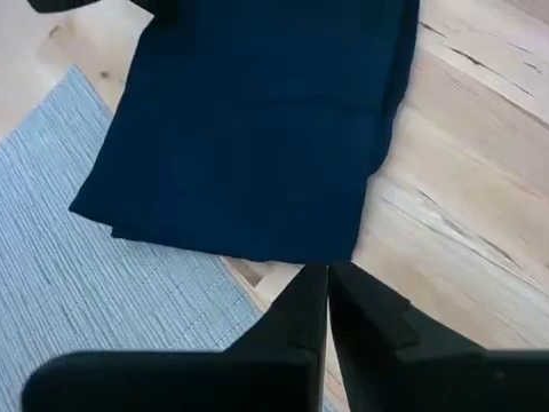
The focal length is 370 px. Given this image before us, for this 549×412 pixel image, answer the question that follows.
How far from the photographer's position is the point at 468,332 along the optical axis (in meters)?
0.23

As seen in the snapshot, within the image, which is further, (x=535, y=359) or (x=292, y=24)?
(x=292, y=24)

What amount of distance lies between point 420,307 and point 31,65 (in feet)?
1.44

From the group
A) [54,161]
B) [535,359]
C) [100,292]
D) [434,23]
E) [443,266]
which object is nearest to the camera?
[535,359]

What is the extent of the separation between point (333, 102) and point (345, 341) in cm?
22.9

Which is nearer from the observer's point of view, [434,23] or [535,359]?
[535,359]

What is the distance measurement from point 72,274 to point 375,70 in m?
0.30

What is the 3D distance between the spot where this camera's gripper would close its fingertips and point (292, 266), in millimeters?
164

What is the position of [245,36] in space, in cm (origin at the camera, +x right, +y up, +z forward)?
(-2.5, 14.5, 31.7)

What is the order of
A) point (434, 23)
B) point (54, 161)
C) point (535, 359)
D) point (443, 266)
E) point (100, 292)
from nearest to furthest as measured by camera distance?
point (535, 359) → point (443, 266) → point (434, 23) → point (100, 292) → point (54, 161)

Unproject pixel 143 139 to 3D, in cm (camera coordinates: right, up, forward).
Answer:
(-11.4, 5.9, 32.9)

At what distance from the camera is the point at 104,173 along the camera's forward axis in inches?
13.19

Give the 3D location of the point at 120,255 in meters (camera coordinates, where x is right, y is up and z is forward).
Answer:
(-0.129, -0.042, 0.316)

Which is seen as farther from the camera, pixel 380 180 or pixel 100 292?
pixel 100 292

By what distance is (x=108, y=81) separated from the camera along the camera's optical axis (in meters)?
0.36

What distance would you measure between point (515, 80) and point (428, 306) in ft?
0.55

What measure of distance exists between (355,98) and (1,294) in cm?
35.9

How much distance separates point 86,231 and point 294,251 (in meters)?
0.19

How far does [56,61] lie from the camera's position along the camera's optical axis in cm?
38.4

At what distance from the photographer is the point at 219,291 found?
284mm

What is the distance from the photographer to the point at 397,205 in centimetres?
25.7

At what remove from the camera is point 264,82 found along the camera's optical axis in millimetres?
303

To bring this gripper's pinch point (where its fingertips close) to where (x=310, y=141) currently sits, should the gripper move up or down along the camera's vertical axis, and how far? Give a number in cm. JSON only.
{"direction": "up", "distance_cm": 6.8}

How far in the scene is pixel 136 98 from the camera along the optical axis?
0.34m

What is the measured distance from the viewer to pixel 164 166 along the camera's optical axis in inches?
12.49

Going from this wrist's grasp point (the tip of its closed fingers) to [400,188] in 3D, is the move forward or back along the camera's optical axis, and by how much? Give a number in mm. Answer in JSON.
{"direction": "forward", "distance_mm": 150}

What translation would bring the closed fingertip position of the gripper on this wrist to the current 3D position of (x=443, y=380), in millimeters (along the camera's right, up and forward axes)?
(5, -1, -67)
